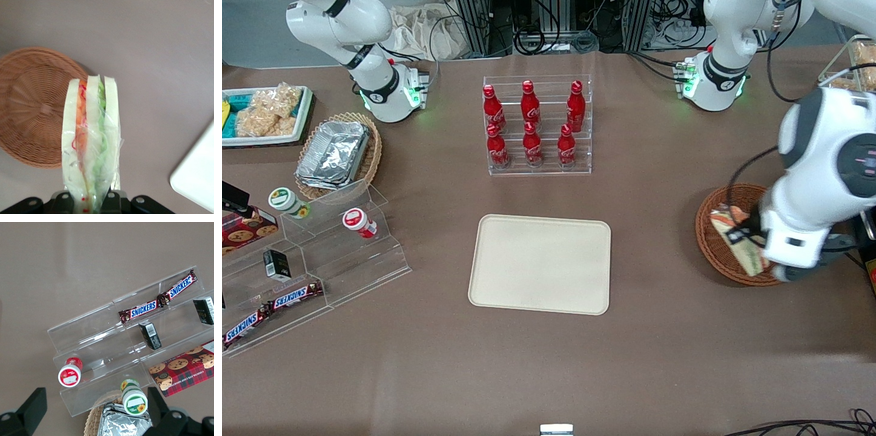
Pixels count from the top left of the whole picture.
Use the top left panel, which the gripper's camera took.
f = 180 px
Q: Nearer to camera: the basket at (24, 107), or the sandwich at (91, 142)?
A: The sandwich, by the look of it.
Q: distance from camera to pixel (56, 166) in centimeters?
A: 46.4 centimeters or so.
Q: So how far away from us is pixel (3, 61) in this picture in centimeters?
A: Around 42.8 centimeters.
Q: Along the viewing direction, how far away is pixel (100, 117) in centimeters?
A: 13.3 centimeters or so.
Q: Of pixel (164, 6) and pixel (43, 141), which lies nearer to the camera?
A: I'd say pixel (164, 6).
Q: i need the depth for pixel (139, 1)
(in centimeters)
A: Looks like 40.5 centimeters.
